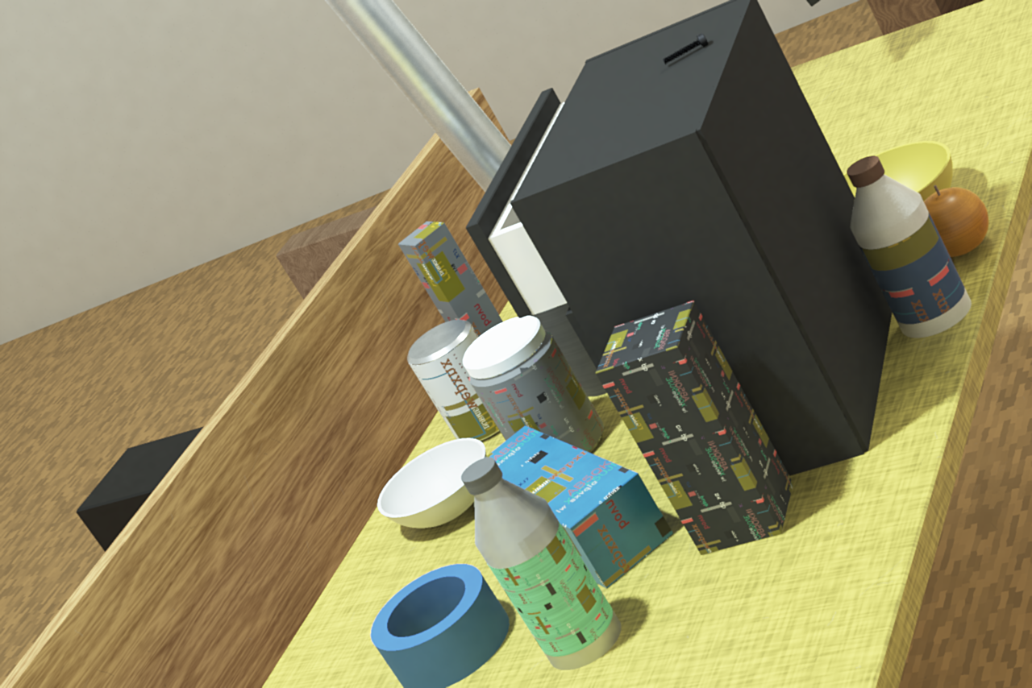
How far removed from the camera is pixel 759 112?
159.5 cm

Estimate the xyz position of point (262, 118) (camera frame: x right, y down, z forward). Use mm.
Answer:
(-740, -660, 5630)

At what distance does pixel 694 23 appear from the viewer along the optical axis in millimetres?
1689

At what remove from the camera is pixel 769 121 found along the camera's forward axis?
63.45 inches

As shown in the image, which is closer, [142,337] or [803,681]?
[803,681]

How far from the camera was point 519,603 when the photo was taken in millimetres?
1504

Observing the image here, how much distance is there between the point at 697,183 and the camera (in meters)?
1.481

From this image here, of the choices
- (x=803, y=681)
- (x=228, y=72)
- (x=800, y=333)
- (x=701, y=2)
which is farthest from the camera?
(x=228, y=72)

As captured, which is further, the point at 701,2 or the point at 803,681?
the point at 701,2

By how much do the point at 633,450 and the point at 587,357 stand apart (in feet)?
0.466

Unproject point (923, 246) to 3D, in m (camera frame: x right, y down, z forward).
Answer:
(0.349, -0.083, 1.651)

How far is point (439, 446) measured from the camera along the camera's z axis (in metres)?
1.905

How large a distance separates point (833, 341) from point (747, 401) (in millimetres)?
91

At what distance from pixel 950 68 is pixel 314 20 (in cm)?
346.2

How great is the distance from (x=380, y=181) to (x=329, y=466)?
138.91 inches

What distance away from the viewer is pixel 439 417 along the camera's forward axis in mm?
2065

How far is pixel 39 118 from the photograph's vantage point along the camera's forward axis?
5829 mm
